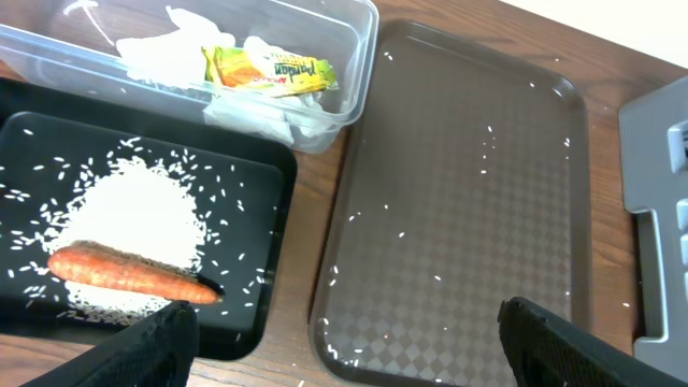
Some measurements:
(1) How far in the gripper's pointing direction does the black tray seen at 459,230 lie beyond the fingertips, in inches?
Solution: 10.0
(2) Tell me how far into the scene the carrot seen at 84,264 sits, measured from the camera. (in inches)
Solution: 10.7
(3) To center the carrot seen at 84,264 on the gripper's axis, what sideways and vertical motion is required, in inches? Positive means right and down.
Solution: -8.1, 3.8
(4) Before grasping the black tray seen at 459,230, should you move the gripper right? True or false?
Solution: true
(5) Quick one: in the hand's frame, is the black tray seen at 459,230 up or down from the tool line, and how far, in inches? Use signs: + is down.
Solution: 5.2
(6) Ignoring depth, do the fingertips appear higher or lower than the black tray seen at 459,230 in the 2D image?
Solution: lower
